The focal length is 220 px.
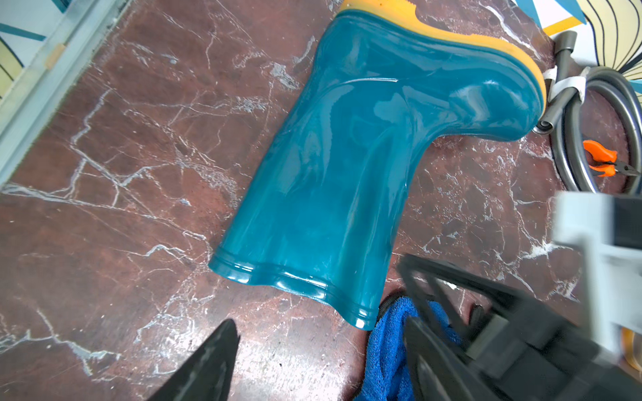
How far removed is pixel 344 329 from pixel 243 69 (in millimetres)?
269

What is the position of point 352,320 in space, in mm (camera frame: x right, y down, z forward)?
(31, 104, 207)

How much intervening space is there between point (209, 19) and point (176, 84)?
0.070m

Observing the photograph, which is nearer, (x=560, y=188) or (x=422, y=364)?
(x=422, y=364)

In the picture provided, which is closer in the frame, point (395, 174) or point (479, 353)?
point (479, 353)

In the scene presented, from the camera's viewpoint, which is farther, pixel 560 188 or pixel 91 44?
pixel 560 188

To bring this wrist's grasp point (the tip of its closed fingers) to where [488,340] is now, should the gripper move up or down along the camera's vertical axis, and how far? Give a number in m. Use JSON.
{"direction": "down", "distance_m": 0.024}

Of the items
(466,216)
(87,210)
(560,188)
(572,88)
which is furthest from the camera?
(560,188)

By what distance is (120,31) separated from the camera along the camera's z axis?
0.639ft

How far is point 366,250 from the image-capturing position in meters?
0.211

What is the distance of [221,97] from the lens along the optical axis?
215 millimetres

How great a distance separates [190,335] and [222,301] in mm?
35

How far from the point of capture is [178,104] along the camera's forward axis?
0.204 m

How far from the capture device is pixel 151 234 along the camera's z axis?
0.192 meters

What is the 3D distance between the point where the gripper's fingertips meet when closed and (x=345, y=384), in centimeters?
18.9

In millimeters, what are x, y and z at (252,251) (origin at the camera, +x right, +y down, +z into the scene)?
(-56, 41, 188)

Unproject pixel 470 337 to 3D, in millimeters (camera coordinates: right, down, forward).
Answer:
(92, 79, 137)

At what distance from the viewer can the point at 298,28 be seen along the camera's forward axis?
24.0 cm

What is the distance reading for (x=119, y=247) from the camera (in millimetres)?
186

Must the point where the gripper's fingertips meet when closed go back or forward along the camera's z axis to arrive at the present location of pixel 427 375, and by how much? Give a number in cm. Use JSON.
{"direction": "back", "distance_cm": 1.9}

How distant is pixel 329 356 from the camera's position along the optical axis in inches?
9.02

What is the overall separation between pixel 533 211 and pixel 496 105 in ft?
0.662

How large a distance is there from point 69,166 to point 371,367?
12.25 inches

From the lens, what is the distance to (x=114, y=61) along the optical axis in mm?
192

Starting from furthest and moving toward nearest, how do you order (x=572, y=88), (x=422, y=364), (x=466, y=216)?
1. (x=572, y=88)
2. (x=466, y=216)
3. (x=422, y=364)

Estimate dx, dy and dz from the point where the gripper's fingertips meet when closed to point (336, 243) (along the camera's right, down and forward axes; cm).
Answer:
(1.6, -1.1, 12.1)

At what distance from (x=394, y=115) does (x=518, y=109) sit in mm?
123
